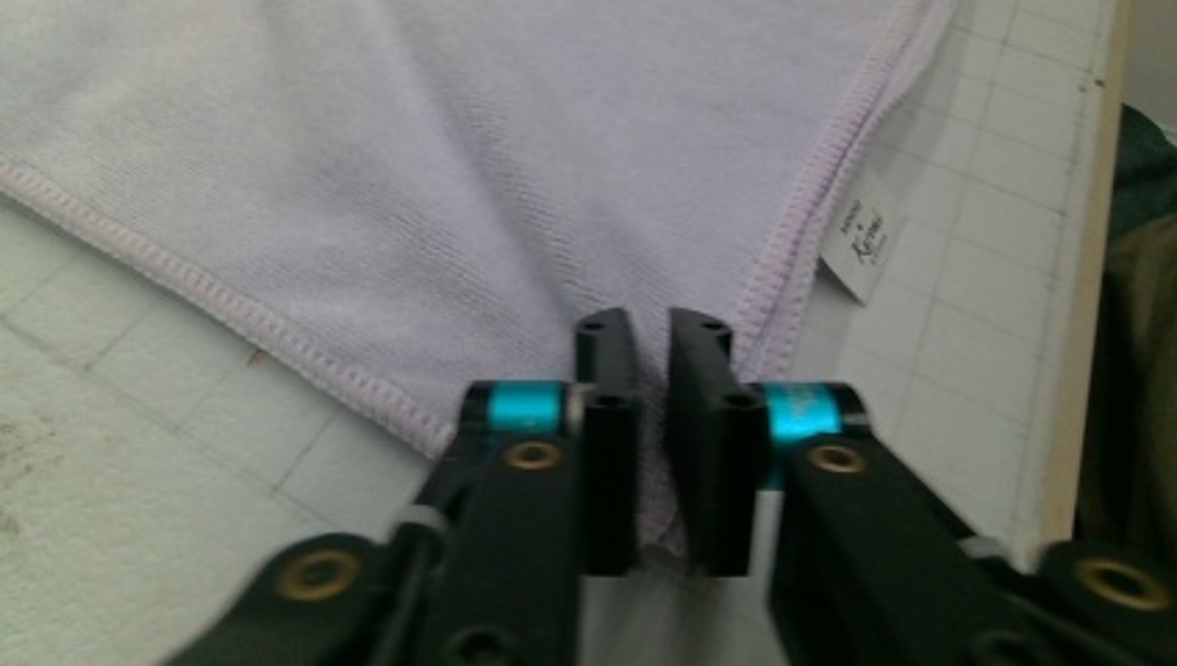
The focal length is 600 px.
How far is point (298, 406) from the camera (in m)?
0.11
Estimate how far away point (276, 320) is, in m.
0.12
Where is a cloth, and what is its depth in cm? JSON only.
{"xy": [409, 176], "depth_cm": 13.4}
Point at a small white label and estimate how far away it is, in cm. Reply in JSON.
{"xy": [859, 240], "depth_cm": 13.6}
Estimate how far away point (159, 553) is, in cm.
9.7
